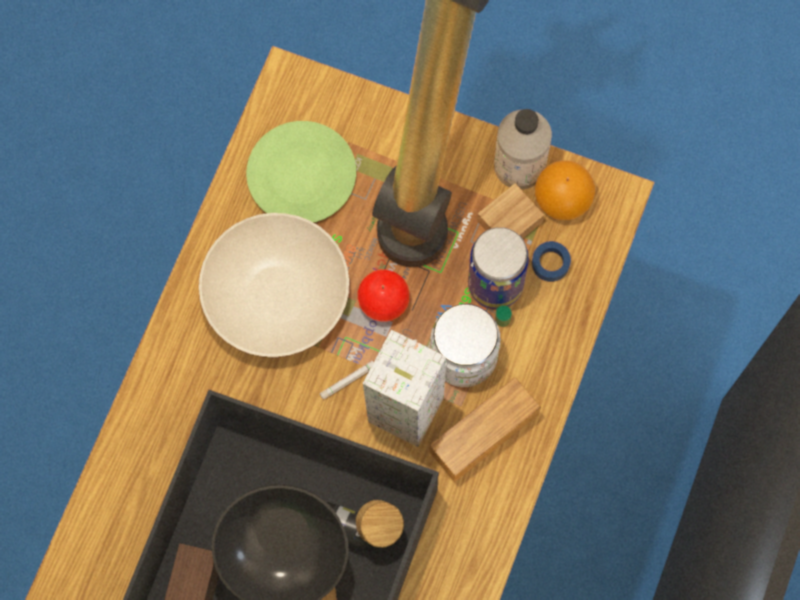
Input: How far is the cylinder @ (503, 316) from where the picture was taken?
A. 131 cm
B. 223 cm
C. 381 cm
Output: B.
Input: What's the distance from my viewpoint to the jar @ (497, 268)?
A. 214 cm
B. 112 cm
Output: A.
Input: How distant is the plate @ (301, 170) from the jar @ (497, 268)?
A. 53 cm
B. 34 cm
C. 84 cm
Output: B.
